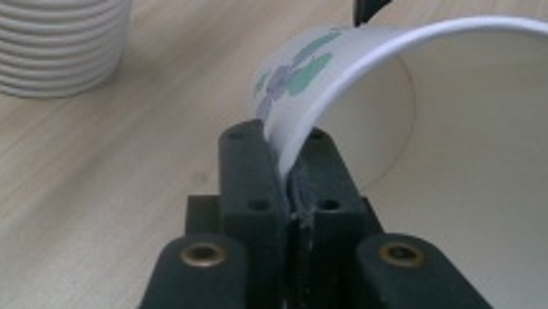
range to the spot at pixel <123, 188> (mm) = 192
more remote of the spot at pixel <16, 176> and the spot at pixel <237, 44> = spot at pixel <237, 44>
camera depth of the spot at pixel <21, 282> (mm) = 158
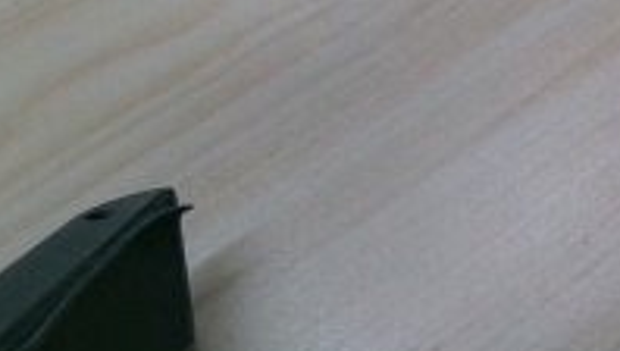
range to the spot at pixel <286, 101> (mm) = 124
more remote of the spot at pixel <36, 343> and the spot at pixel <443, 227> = spot at pixel <443, 227>
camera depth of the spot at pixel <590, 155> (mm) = 109
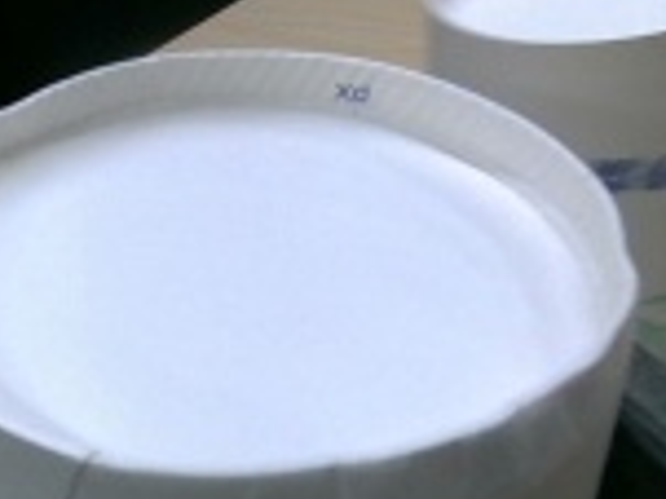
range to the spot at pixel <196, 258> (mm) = 76
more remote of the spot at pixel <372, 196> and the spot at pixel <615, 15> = spot at pixel <615, 15>
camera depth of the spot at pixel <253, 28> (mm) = 625
